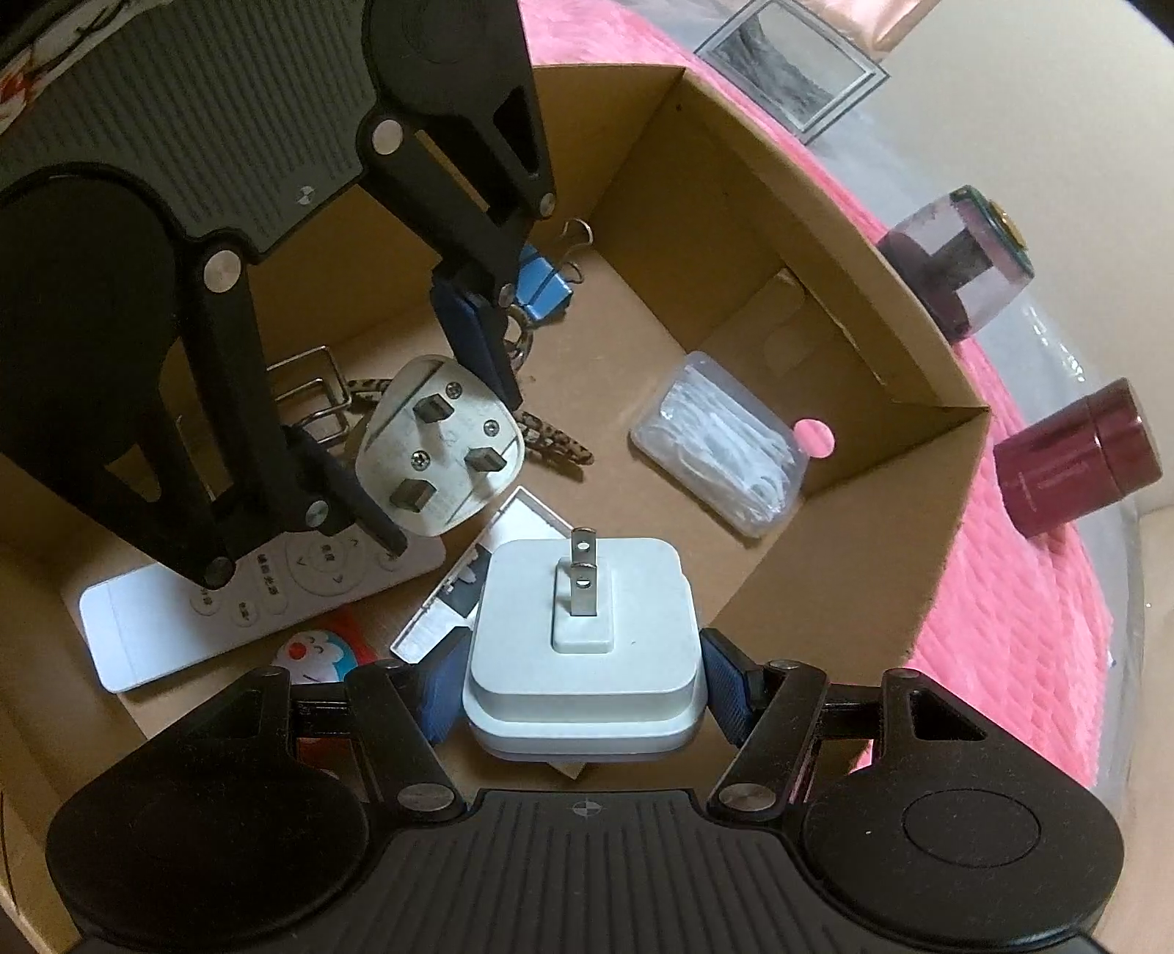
<question>If the picture were rotated 90 degrees clockwise, would the white charger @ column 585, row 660 appear above or below the remote?
[1] above [2] below</question>
<answer>2</answer>
<question>Going by the picture, should the remote be shifted left or right to make it more off-centre?
[1] left [2] right</question>
<answer>1</answer>
